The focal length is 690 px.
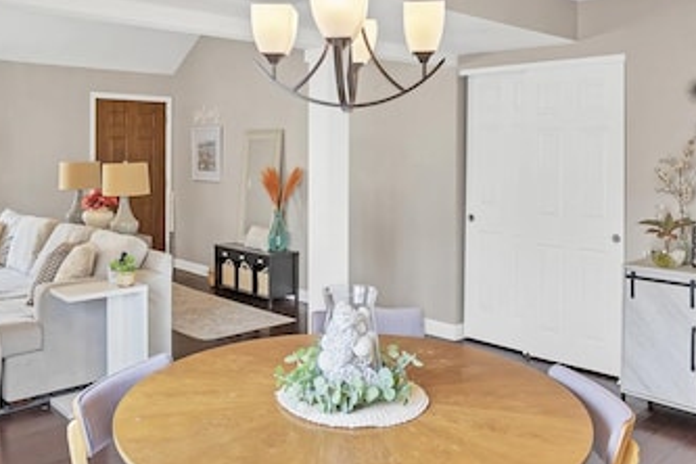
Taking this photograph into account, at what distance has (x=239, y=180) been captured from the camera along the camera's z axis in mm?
7472

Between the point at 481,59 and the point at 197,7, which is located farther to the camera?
the point at 481,59

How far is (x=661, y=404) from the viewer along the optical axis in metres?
4.09

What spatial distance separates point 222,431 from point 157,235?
6839 millimetres

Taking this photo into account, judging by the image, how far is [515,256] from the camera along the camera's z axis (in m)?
4.96

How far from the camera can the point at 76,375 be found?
13.6 ft

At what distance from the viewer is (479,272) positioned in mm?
5175

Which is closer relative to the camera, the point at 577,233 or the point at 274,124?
the point at 577,233

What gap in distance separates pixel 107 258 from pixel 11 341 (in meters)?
0.79

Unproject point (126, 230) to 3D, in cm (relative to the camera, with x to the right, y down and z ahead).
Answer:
(-176, -1, 535)

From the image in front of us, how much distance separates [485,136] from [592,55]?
0.93 metres

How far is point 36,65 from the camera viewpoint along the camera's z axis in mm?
7077

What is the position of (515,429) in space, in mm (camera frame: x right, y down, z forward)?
(439, 518, 1927)

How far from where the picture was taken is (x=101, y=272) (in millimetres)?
4402

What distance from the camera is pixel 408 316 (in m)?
3.07

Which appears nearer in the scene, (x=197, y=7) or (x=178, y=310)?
(x=197, y=7)

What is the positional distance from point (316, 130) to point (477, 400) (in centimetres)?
308

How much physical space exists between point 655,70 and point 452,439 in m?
3.18

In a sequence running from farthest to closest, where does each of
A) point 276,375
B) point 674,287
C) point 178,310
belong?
point 178,310
point 674,287
point 276,375

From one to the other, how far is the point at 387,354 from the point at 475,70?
3.21 metres

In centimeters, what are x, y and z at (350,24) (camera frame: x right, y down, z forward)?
(0, -59, 190)

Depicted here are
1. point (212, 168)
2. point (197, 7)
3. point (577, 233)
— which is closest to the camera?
point (197, 7)

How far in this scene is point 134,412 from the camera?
1957 millimetres
